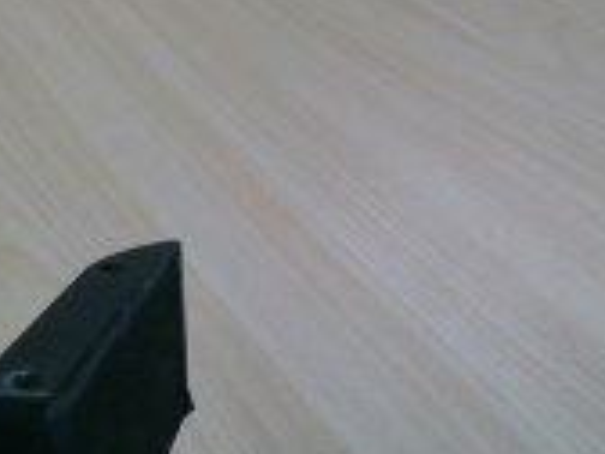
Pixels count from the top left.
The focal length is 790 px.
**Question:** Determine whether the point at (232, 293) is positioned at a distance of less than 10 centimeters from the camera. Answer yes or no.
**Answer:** no

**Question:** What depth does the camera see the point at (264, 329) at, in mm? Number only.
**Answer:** 179

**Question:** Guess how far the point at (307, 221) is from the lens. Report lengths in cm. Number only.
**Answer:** 20.1

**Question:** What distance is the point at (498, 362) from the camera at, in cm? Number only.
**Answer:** 16.5

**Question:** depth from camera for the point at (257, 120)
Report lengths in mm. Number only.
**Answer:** 233

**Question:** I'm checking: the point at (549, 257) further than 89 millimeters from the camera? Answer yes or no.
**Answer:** yes

